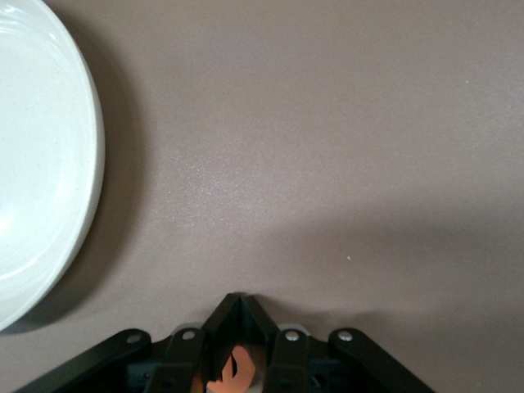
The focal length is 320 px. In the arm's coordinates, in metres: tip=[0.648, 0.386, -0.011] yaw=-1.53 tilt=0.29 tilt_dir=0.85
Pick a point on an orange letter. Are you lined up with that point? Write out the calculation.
Orange letter: at (237, 368)
Going straight down, the gripper lands at: (243, 313)
Gap right in the image ≈ 0.017 m
Gap up in the image ≈ 0.004 m
Image right, in the arm's axes = (cos(yaw), sin(yaw)) = (cos(-1.53), sin(-1.53)) = (0.041, -0.999)
Image up, in the arm's axes = (-sin(yaw), cos(yaw)) = (0.999, 0.041)
Move = gap right · image right + gap up · image up = 0.017 · (0.041, -0.999) + 0.004 · (0.999, 0.041) = (0.005, -0.017) m
Goal = tip + move = (0.648, 0.386) + (0.005, -0.017) = (0.653, 0.369) m
Distance to move = √(0.005² + (-0.017)²) = 0.018 m
Lined up (within 0.02 m)? 0.018 < 0.02, so yes
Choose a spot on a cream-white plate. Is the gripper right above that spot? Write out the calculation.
Cream-white plate: at (40, 163)
Going straight down, the gripper lands at: (243, 313)
Gap right in the image ≈ -0.114 m
Gap up in the image ≈ 0.082 m
Image right, in the arm's axes = (cos(yaw), sin(yaw)) = (cos(-1.53), sin(-1.53)) = (0.041, -0.999)
Image up, in the arm's axes = (-sin(yaw), cos(yaw)) = (0.999, 0.041)
Move = gap right · image right + gap up · image up = -0.114 · (0.041, -0.999) + 0.082 · (0.999, 0.041) = (0.077, 0.117) m
Goal = tip + move = (0.648, 0.386) + (0.077, 0.117) = (0.725, 0.503) m
Distance to move = √(0.077² + 0.117²) = 0.140 m
Lined up (within 0.02 m)? 0.140 ≥ 0.02, so no
